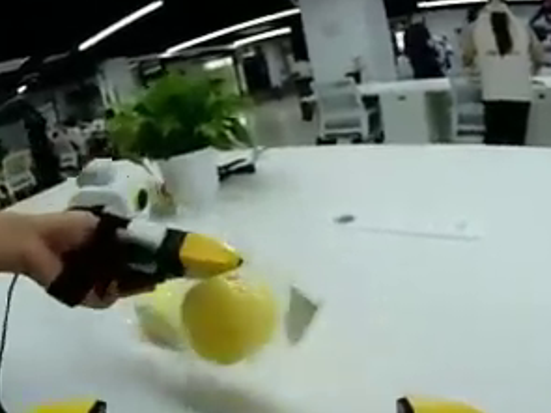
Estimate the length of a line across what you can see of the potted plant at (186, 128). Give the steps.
Real span ≈ 23.6 cm
Edges: (157, 162), (221, 89)
Span in pixels = √((221 - 157)² + (162 - 89)²) = 97 px
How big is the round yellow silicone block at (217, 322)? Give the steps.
Real span ≈ 8.1 cm
Edges: (185, 332), (276, 304)
Span in pixels = √((276 - 185)² + (332 - 304)²) = 95 px
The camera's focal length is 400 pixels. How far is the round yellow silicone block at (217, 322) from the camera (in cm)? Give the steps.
Distance = focal length · real span / span in pixels = 400 · 8.1 / 95 = 34.1 cm
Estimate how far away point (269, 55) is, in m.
5.237
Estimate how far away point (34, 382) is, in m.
0.416
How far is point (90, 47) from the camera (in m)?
4.746
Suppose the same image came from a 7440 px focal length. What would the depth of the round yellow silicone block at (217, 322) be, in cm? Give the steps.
Distance = focal length · real span / span in pixels = 7440 · 8.1 / 95 = 634.4 cm
